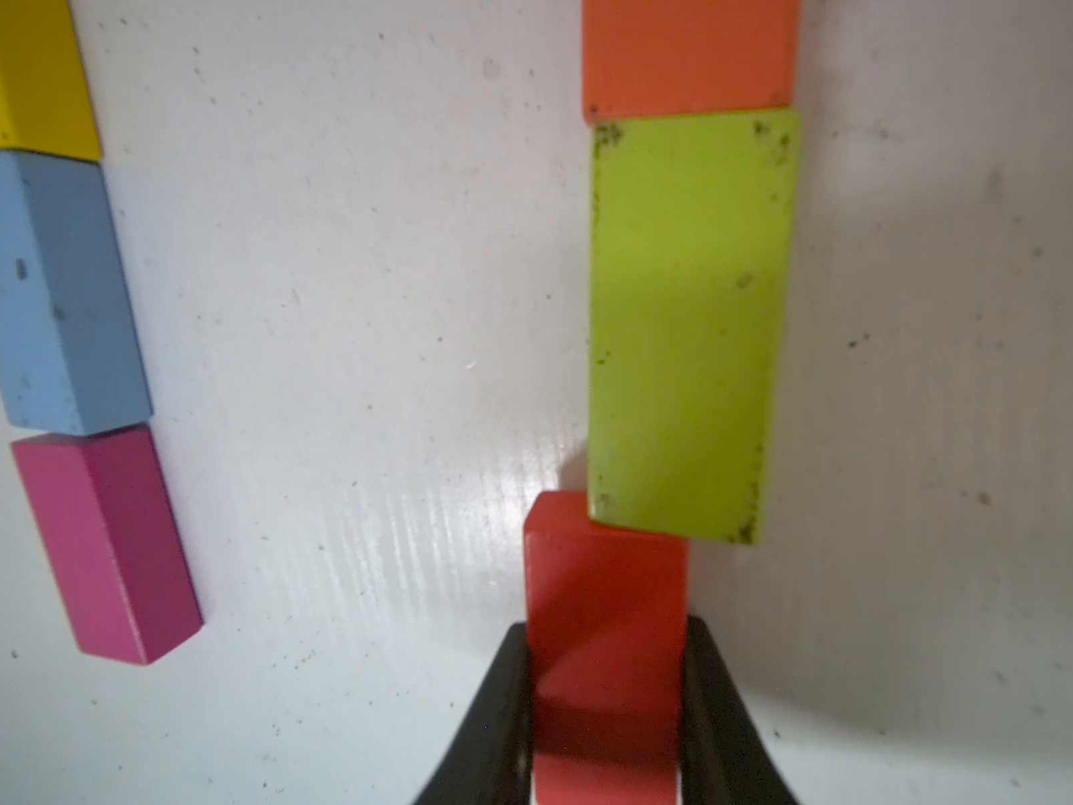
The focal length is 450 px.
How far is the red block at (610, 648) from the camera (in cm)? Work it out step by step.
True size ≈ 2.9 cm
Opposite edges: (528, 648), (685, 648)
Apparent size = 685 - 528 = 157 px
Distance from the camera = focal length · true size / apparent size = 450 · 2.9 / 157 = 8.3 cm
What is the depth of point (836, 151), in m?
0.076
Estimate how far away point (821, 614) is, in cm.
9.3
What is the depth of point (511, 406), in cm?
9.7
